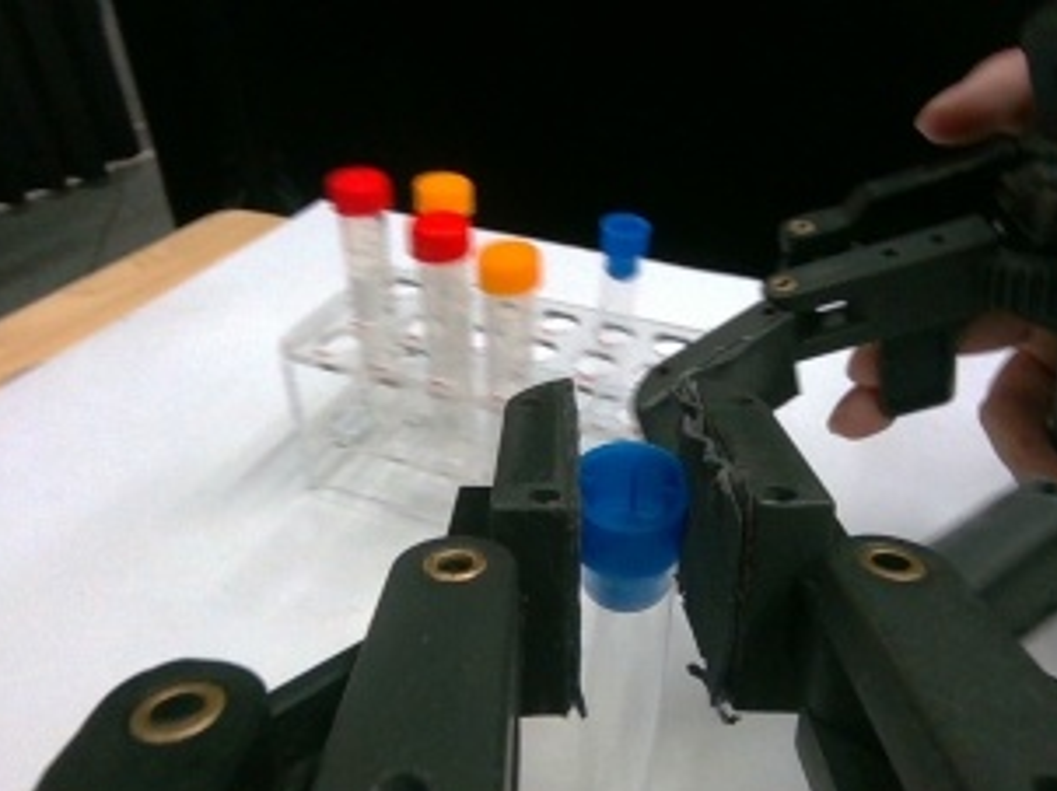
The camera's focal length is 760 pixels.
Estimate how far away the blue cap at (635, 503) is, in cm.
9.0
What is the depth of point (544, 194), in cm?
104.6
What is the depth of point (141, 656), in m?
0.258
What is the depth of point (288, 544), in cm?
30.2
